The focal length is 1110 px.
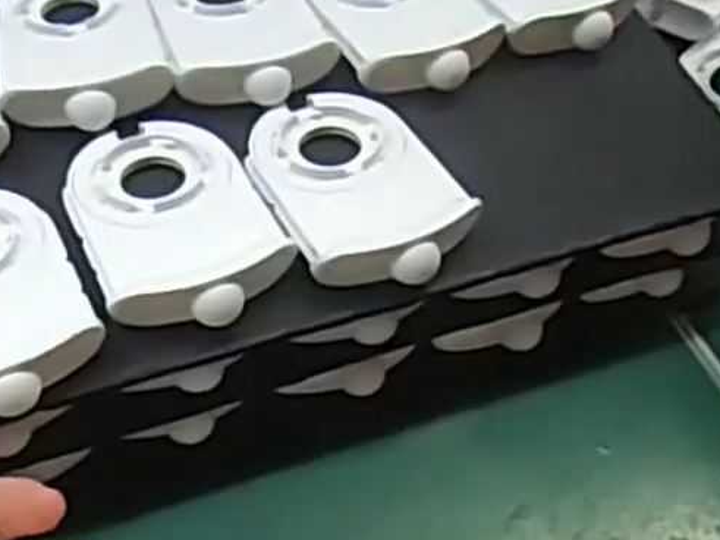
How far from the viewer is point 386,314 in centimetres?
36.2

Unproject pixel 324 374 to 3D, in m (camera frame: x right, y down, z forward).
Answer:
(-0.012, 0.036, 0.379)

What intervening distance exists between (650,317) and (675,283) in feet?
0.056

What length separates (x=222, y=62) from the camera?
1.289 feet

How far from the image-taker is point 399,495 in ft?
1.218

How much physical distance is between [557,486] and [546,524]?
0.015 metres

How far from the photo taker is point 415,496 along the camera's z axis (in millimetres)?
371

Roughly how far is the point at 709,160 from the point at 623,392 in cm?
8.8

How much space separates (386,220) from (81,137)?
4.36 inches

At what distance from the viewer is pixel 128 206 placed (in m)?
0.358

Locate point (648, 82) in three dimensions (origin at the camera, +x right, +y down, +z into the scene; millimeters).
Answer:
(109, -70, 419)

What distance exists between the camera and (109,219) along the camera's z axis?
35.3cm

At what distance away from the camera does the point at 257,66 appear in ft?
1.290

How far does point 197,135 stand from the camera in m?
0.379

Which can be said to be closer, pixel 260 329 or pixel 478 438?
pixel 260 329

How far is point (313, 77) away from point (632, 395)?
16.3 cm

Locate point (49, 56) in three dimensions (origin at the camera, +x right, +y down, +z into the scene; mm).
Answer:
(-110, -75, 398)

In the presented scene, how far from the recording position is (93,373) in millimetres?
327

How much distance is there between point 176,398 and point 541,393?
13.5 centimetres
